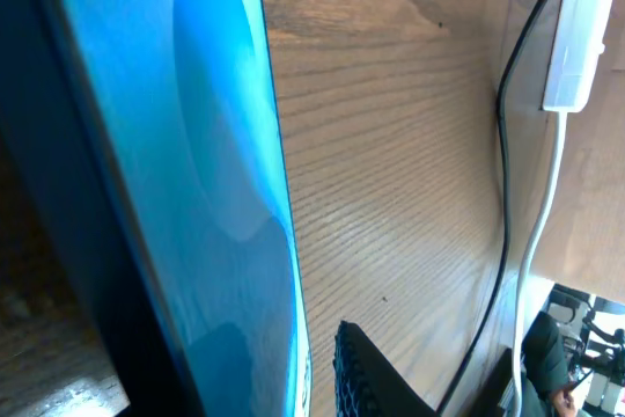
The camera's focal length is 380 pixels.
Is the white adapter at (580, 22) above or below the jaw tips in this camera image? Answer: above
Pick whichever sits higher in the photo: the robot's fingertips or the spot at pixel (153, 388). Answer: the robot's fingertips
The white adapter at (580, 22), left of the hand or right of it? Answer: right
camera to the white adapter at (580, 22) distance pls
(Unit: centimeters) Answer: 28.3 centimeters
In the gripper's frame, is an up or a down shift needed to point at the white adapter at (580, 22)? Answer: up
